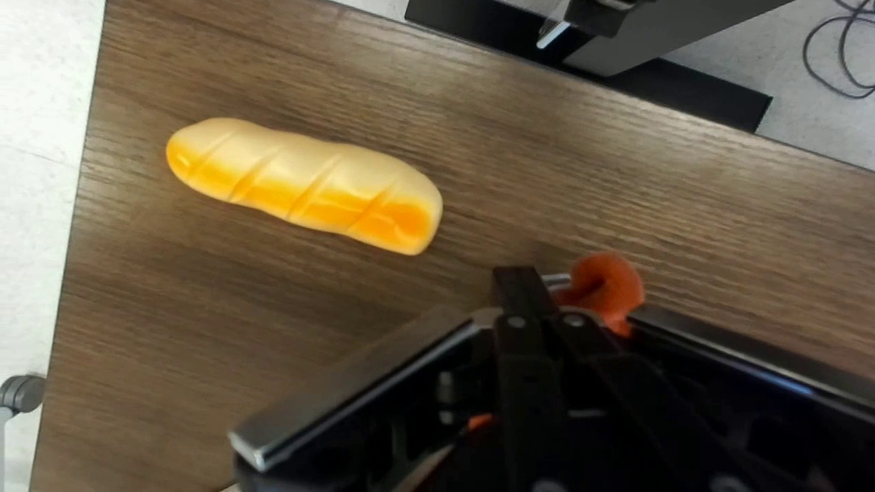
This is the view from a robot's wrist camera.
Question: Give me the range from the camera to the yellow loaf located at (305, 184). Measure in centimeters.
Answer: That's 17.6 cm.

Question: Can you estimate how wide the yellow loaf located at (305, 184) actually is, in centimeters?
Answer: Something like 3.2 cm.

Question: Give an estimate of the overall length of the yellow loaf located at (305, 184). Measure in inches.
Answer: I'd guess 4.0 in.

